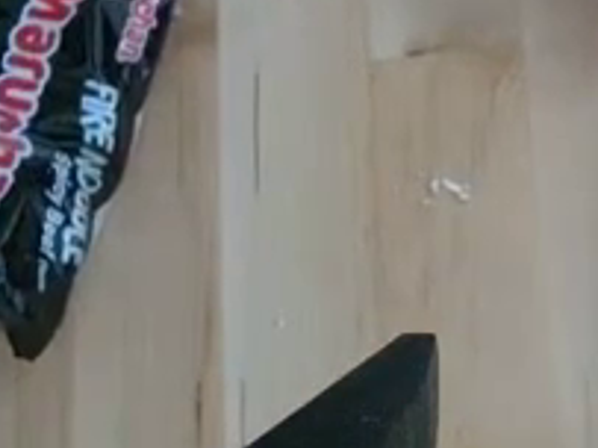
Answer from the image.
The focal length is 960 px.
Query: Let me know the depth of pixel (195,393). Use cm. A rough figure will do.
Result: 27 cm
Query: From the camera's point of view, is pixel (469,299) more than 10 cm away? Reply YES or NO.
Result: YES
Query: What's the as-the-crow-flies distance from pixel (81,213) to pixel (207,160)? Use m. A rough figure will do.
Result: 0.04 m
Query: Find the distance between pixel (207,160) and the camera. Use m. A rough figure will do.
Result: 0.29 m
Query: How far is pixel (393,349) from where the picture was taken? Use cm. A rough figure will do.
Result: 10 cm
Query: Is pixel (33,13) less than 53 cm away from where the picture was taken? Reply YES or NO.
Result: YES
